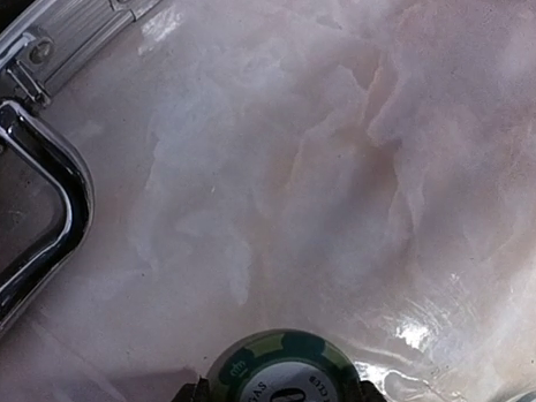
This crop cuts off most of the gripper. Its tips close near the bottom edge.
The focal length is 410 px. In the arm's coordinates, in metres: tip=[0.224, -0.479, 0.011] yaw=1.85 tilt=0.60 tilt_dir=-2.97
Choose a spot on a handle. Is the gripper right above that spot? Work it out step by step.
Handle: at (23, 134)
Going straight down, the gripper lands at: (277, 400)
Error right in the image: about -0.056 m
Error up in the image: about 0.063 m
Image right, in the arm's axes = (cos(yaw), sin(yaw)) = (cos(1.85), sin(1.85)) = (-0.276, 0.961)
Image up, in the arm's axes = (-sin(yaw), cos(yaw)) = (-0.961, -0.276)
Move = error right * image right + error up * image up = -0.056 * (-0.276, 0.961) + 0.063 * (-0.961, -0.276) = (-0.045, -0.071) m
Target = tip + move = (0.224, -0.479) + (-0.045, -0.071) = (0.179, -0.550) m
Length of the move = sqrt((-0.045)^2 + (-0.071)^2) = 0.084 m
Lined up (within 0.02 m)? 0.084 >= 0.02, so no
